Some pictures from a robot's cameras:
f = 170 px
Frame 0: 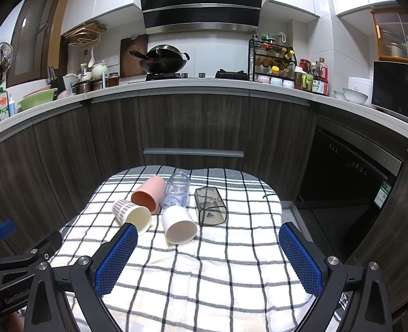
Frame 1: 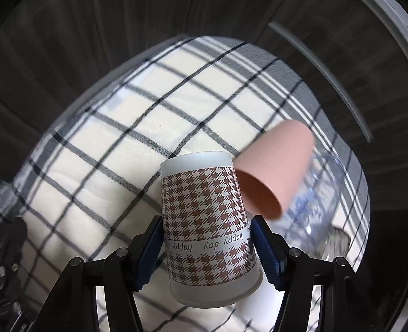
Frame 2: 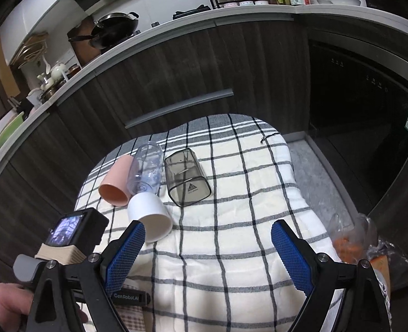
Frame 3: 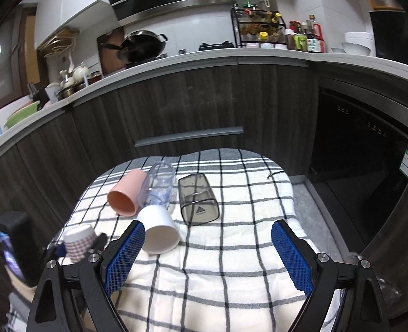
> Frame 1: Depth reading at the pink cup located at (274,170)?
The estimated depth of the pink cup located at (274,170) from the camera is 5.4 in.
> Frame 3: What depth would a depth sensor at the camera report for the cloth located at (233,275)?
As far as I can tell, the cloth located at (233,275) is 8.3 in from the camera.
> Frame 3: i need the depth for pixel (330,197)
The camera is separated from pixel (330,197) by 26.4 in.
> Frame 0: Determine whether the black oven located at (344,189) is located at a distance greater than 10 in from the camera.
yes
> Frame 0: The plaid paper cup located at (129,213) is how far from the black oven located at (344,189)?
The 3D distance between the black oven located at (344,189) and the plaid paper cup located at (129,213) comes to 31.1 in.
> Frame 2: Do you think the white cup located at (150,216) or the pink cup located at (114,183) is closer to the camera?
Of the white cup located at (150,216) and the pink cup located at (114,183), nearest the camera position is the white cup.
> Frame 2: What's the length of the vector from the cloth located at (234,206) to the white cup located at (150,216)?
The cloth located at (234,206) and the white cup located at (150,216) sit about 5.2 in from each other.
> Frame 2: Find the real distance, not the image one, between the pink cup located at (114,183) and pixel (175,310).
The direct distance between the pink cup located at (114,183) and pixel (175,310) works out to 10.0 in.
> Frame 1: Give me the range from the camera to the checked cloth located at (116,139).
The range from the camera to the checked cloth located at (116,139) is 7.0 in.
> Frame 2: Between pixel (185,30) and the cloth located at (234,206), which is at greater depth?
Seen from the camera, of pixel (185,30) and the cloth located at (234,206) the further one is pixel (185,30).
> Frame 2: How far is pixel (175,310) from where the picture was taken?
From where the picture was taken, pixel (175,310) is about 6.7 in away.
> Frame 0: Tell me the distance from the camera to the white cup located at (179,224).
The camera depth at the white cup located at (179,224) is 12.5 in.
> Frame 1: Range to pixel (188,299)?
The distance between the camera and pixel (188,299) comes out to 3.1 in.
